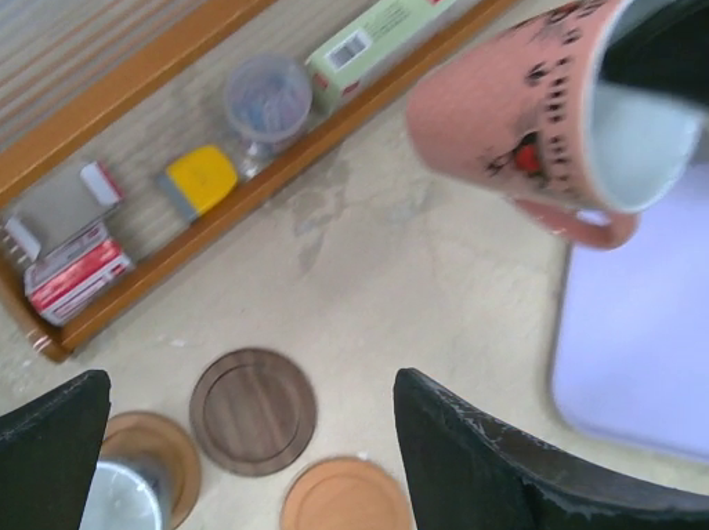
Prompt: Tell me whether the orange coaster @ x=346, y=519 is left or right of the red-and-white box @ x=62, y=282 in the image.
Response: Right.

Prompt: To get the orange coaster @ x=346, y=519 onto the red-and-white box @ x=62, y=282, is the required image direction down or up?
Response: Up.

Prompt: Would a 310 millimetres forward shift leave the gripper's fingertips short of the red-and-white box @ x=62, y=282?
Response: No.

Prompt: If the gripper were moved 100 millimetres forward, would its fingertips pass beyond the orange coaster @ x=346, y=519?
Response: Yes.

